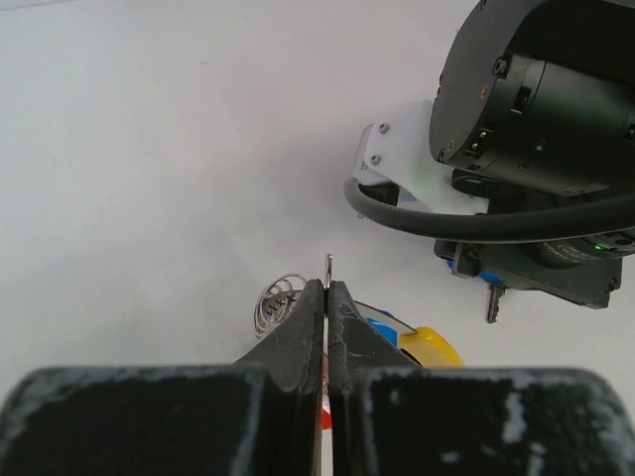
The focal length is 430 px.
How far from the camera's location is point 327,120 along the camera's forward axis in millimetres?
424

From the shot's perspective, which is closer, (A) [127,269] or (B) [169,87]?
(A) [127,269]

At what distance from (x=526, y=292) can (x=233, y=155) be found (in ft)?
0.894

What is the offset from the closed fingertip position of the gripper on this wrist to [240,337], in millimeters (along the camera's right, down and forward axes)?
(-56, 49, 144)

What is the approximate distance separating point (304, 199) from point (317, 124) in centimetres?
9.6

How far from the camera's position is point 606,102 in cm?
12.1

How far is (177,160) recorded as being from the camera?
38.3cm

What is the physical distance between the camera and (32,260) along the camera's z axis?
1.046 ft

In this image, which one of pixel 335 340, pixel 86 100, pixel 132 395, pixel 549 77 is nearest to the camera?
pixel 132 395

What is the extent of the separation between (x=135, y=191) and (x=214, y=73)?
0.564 ft

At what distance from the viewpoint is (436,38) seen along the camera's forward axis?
1.711 feet

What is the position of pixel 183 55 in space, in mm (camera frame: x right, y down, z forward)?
(-146, -200, 472)

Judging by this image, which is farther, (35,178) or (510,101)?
(35,178)

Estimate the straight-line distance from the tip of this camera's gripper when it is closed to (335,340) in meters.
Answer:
0.057

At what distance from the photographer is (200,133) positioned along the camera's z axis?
0.404 m

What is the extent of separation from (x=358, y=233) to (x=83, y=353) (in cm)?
21.2

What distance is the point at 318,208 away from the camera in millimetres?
360

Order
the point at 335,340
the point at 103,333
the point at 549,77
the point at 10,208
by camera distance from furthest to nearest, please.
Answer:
the point at 10,208
the point at 103,333
the point at 549,77
the point at 335,340

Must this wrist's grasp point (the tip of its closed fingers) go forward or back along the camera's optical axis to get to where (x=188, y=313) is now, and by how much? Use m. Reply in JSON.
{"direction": "forward", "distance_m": 0.152}

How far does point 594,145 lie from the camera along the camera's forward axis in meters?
0.127

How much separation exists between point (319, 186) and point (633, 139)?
0.873 feet

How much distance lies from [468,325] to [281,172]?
7.95 inches

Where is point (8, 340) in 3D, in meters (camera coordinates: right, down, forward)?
(-0.202, 0.067, 0.284)

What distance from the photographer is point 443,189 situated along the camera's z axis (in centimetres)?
21.0

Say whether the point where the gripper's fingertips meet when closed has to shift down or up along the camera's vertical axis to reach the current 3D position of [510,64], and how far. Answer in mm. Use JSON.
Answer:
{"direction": "up", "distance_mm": 68}

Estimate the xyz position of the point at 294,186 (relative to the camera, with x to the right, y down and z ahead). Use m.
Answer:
(-0.020, -0.044, 0.373)

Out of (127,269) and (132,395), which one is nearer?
(132,395)
